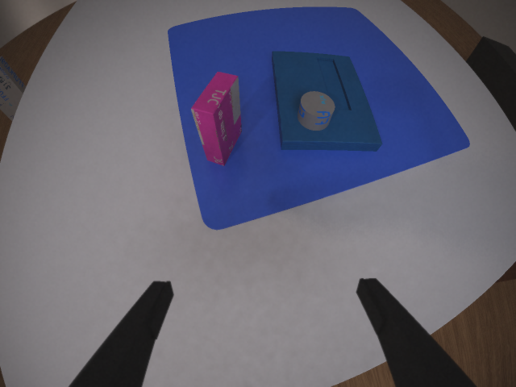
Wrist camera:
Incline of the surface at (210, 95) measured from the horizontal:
0°
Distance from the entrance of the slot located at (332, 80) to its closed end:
0.006 m
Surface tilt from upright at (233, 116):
0°
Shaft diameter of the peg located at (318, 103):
0.040 m
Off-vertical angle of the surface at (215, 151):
0°
